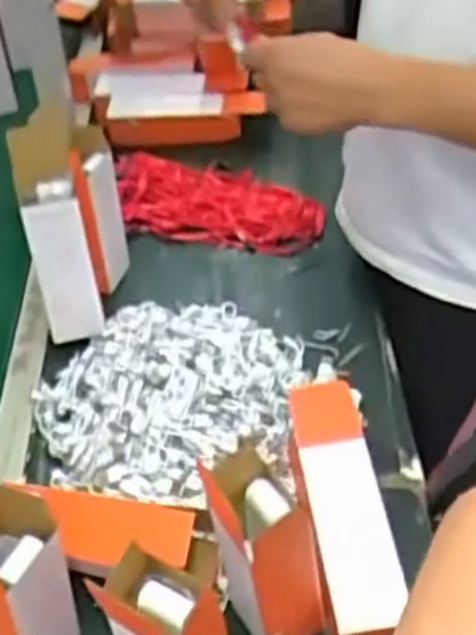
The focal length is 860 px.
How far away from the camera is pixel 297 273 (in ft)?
3.761

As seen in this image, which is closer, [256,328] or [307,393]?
[307,393]

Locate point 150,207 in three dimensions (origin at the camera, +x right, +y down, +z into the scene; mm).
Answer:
(-125, -159, 1223)

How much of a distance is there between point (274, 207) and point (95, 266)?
279mm

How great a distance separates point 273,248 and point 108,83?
488 millimetres

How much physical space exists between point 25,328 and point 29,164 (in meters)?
0.241

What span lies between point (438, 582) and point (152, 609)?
352 millimetres

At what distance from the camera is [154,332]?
3.279 feet

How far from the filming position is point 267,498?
2.157 ft

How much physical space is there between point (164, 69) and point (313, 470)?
856mm

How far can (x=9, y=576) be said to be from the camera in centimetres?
63.4

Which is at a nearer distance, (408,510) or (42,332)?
(408,510)

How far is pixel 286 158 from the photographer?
1.396 metres

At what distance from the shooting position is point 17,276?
1265mm

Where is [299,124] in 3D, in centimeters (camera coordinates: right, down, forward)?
(5.7, -17.9, 78.9)

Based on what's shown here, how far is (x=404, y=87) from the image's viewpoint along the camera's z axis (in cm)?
71.8

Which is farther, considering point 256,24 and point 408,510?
point 256,24

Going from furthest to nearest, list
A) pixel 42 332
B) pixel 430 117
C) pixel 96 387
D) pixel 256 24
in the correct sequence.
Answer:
pixel 256 24, pixel 42 332, pixel 96 387, pixel 430 117

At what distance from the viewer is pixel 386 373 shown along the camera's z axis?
3.302 ft

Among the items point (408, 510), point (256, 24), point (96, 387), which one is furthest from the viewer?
point (256, 24)

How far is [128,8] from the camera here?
141.6cm

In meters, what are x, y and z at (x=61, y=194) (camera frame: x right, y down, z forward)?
(-0.201, -0.141, 0.965)

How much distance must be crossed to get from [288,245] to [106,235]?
25.6 centimetres
